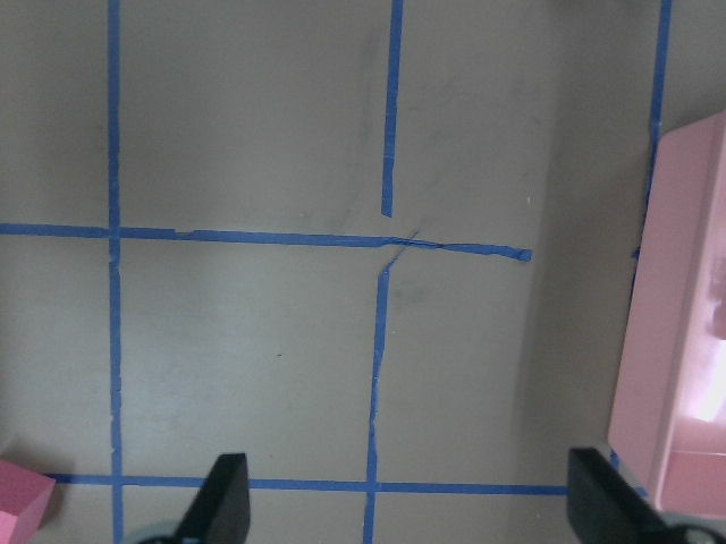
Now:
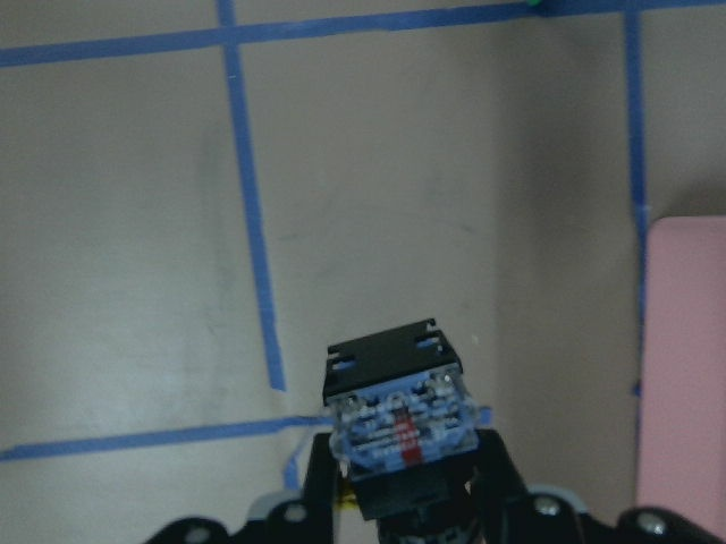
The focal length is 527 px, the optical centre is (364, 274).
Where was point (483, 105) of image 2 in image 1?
[559, 36]
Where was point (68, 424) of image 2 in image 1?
[236, 219]
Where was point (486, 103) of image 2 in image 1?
[560, 34]
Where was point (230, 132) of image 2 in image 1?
[386, 28]
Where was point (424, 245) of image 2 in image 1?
[504, 127]
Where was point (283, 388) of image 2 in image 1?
[389, 215]
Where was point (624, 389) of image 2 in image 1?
[627, 252]
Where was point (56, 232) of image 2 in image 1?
[254, 80]
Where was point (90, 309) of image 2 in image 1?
[267, 138]
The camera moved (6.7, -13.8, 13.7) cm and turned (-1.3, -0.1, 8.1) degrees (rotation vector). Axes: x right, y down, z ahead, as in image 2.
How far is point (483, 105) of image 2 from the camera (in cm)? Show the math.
Match in image 1: (559, 36)
Lens distortion: small
Corrected for the turn = (559, 36) rotated by (1.3, 0.1, -8.1) degrees = (525, -4)
Disparity in y = -4 - 105 = -109 px
Pixels from centre = -4 - 274 = -278 px
Depth = (focal length * move down - pixels from centre * move ahead) / disparity = (527 * (-13.8) - (-278) * 13.7) / (-109) = (-7272.6 - (-3808.6)) / (-109) = -3464 / (-109) = 31.8 cm
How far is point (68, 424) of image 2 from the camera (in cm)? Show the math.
Match in image 1: (236, 219)
Lens distortion: small
Corrected for the turn = (236, 219) rotated by (1.3, 0.1, -8.1) degrees = (229, 226)
Disparity in y = 226 - 424 = -198 px
Pixels from centre = 226 - 274 = -48 px
Depth = (focal length * move down - pixels from centre * move ahead) / disparity = (527 * (-13.8) - (-48) * 13.7) / (-198) = (-7272.6 - (-657.6)) / (-198) = -6615 / (-198) = 33.4 cm
